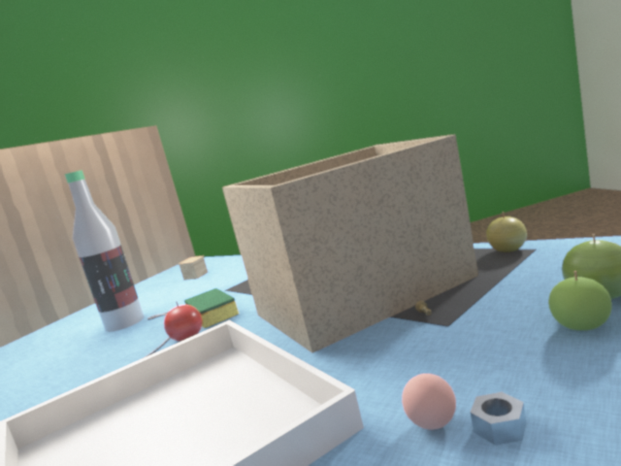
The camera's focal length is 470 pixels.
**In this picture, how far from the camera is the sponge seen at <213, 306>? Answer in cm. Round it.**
79

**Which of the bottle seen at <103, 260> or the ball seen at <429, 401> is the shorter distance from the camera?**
ball

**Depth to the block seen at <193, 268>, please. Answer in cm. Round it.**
111

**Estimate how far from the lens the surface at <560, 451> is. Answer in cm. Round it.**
36

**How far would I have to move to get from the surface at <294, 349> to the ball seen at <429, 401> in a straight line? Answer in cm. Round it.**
27

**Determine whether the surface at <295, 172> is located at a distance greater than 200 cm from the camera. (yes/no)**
no

